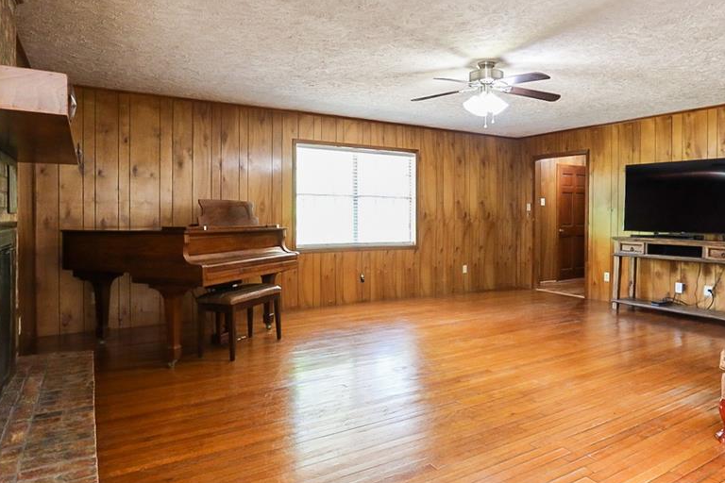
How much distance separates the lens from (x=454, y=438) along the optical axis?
2.53 metres

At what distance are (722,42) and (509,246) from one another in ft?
15.4

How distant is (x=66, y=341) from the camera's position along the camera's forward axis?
4.73 meters

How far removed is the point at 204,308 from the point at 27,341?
6.08ft

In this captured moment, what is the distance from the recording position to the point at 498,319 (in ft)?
17.6

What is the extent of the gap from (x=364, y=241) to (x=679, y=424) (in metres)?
4.52

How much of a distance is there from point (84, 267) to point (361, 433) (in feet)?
9.47

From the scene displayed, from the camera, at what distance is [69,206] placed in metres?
5.06

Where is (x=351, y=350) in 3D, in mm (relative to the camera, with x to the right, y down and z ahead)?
(-79, 902, 4224)

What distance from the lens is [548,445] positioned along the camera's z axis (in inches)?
94.6

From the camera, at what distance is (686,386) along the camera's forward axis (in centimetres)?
315

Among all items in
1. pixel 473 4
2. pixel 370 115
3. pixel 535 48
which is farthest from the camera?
pixel 370 115

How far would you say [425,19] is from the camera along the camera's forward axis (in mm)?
3143

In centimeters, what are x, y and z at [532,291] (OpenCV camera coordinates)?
(254, 75, 733)

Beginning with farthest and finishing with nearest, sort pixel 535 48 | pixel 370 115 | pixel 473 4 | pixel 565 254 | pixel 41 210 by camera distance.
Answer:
pixel 565 254 → pixel 370 115 → pixel 41 210 → pixel 535 48 → pixel 473 4

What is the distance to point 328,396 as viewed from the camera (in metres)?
3.17

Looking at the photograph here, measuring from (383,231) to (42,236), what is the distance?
370 cm

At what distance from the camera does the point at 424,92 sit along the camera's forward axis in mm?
5071

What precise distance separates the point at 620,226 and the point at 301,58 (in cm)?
459

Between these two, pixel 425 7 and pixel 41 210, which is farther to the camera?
pixel 41 210

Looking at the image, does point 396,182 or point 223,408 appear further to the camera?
point 396,182

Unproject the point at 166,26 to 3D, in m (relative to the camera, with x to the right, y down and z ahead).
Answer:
(-1.27, -1.40, 3.45)
